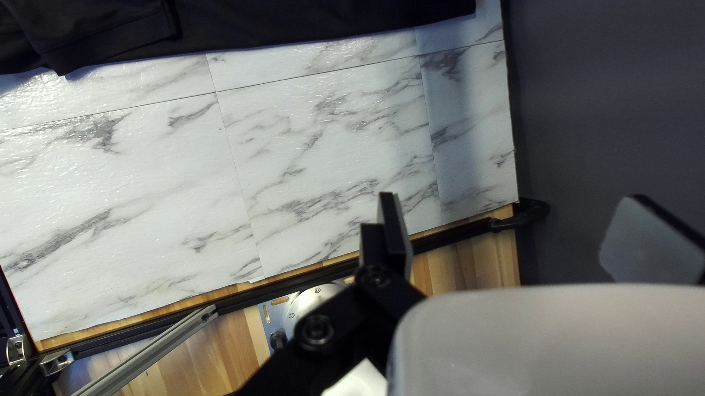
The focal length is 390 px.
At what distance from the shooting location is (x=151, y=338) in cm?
54.4

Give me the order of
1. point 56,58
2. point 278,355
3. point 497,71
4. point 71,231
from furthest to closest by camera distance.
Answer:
point 497,71 > point 71,231 > point 56,58 > point 278,355

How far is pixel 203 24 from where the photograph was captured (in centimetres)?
49.4

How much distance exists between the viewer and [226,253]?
558 mm

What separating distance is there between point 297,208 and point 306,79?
0.186m

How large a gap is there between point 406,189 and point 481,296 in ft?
1.805

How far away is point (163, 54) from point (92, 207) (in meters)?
0.217

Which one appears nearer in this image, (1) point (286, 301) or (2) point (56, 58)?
(2) point (56, 58)

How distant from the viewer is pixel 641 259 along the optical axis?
0.430 feet

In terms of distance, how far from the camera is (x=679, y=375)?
0.206 feet

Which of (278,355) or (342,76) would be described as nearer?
(278,355)

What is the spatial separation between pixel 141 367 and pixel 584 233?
0.664 meters

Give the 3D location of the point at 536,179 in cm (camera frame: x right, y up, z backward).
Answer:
(34.5, 3.7, -68.4)

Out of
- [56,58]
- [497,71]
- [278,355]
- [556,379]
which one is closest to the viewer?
[556,379]

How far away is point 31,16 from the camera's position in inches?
16.73

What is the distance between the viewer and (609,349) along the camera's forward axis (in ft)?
0.220

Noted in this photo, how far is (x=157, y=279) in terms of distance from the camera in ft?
1.763

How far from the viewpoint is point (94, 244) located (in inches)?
19.99

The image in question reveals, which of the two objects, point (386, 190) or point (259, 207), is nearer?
point (259, 207)

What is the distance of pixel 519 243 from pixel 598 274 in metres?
0.132

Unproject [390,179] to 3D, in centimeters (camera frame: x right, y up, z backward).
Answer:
(7.7, 3.3, -61.1)

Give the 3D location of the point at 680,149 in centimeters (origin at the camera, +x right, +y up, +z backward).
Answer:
(41.3, 6.2, -47.1)

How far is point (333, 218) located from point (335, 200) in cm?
2.9
